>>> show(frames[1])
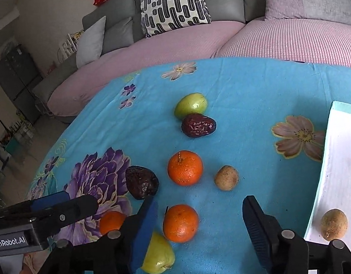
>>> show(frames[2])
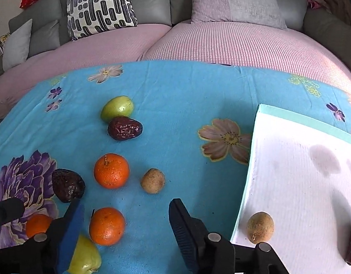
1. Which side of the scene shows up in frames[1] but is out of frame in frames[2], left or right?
Left
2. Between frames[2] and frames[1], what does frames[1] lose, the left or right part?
Right
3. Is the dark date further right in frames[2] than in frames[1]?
No
